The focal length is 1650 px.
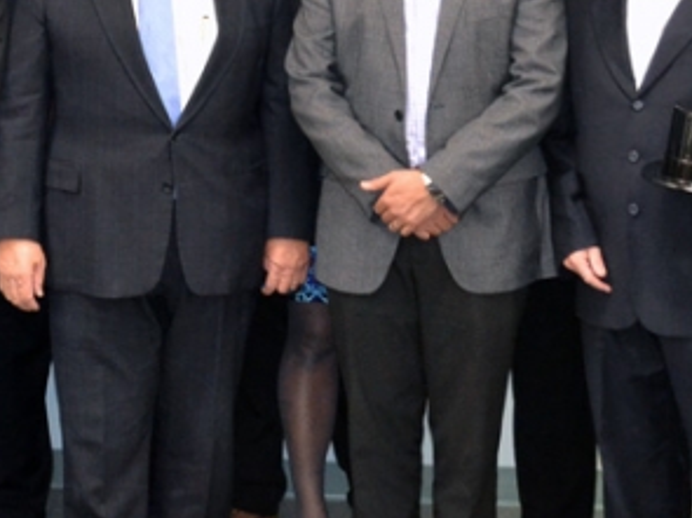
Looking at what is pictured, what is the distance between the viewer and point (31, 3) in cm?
331

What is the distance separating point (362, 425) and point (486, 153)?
629 mm

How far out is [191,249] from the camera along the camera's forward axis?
334 centimetres

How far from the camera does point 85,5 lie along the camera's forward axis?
329 cm

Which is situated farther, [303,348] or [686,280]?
[303,348]

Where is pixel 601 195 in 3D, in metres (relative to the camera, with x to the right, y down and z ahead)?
(0.48, -0.12, 3.11)

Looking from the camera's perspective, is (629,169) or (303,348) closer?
(629,169)

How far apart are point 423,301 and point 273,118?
0.49 m

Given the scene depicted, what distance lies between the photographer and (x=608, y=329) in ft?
10.4

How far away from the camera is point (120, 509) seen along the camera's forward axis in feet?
11.4

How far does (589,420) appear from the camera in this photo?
3798 millimetres

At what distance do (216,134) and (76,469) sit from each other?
0.77 metres

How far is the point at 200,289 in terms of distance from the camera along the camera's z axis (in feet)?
11.0

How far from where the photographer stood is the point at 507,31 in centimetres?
321

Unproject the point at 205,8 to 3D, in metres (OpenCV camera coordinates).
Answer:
(-0.29, -0.51, 3.34)

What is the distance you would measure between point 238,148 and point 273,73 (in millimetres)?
174

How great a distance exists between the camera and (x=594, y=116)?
10.2 ft

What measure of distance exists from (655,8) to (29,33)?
124cm

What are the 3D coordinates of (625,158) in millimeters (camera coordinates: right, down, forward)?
(511, -186, 3052)

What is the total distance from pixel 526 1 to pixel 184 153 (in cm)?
74
